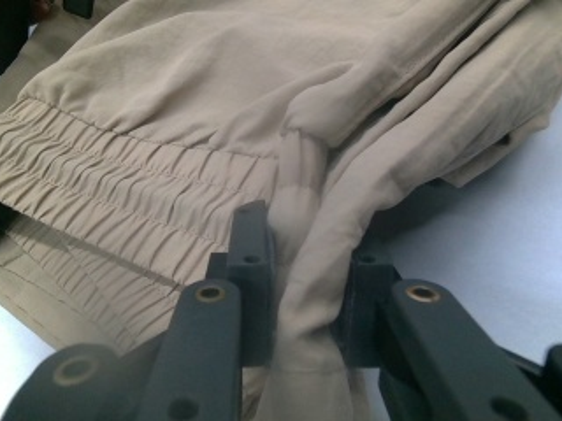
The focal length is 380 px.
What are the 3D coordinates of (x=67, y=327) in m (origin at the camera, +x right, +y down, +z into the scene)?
(-0.077, 0.042, 0.132)

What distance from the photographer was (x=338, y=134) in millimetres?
94

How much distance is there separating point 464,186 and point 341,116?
2.83 inches

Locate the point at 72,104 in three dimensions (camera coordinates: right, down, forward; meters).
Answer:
(-0.100, -0.051, 0.177)

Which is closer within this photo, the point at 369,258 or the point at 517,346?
the point at 369,258

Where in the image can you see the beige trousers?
(239, 113)

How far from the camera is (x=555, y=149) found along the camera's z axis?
0.453 feet

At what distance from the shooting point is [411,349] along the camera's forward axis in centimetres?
6.2

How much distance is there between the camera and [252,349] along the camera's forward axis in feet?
0.257

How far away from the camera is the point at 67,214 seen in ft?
0.480

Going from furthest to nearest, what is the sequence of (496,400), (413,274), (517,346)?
(413,274), (517,346), (496,400)

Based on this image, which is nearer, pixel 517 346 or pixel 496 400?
pixel 496 400

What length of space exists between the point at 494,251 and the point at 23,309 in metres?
0.177

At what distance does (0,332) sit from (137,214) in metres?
0.082

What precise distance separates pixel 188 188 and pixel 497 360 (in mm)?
105

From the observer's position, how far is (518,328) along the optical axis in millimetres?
111

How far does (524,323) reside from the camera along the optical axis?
0.365 feet

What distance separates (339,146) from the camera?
9.7 centimetres
